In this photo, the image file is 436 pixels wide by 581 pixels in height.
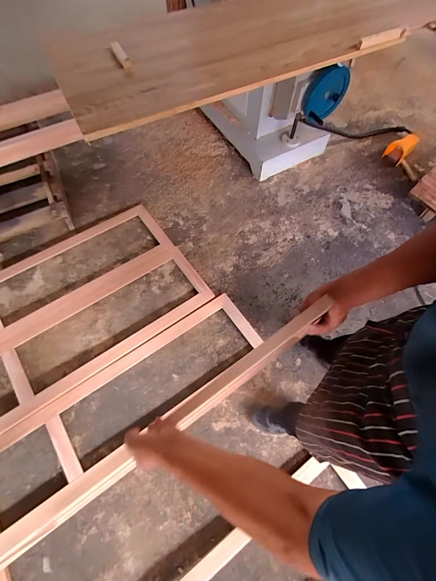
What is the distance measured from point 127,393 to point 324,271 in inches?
47.70

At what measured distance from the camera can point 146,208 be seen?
1757 mm

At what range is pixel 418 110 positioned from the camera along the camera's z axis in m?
2.145

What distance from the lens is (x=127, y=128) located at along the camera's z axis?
76.7 cm

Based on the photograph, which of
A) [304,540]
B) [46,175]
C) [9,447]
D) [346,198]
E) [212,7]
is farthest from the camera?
[346,198]

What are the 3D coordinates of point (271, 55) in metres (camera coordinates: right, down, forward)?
(0.175, -0.768, 0.919)

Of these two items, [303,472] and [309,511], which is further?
[303,472]

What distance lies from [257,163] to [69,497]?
192.2 centimetres

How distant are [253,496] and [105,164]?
2.061 metres

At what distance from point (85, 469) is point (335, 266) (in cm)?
154.7

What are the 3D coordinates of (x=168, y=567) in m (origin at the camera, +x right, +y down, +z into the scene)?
(-0.184, 1.032, 1.045)

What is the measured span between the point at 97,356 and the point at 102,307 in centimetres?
27.3

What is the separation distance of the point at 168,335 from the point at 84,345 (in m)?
0.409

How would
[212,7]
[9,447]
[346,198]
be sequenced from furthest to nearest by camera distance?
[346,198] → [9,447] → [212,7]

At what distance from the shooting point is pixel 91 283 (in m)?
1.466

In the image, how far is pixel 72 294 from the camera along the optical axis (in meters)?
1.439

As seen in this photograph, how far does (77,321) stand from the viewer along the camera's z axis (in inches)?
56.15

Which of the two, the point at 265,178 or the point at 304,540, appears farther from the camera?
the point at 265,178

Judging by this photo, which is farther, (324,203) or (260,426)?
(324,203)

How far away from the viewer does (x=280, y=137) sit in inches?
73.76

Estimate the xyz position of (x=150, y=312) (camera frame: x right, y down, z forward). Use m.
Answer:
(-0.354, 0.116, 1.463)

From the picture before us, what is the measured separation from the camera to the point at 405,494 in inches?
8.45

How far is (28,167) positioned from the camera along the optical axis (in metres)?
1.678
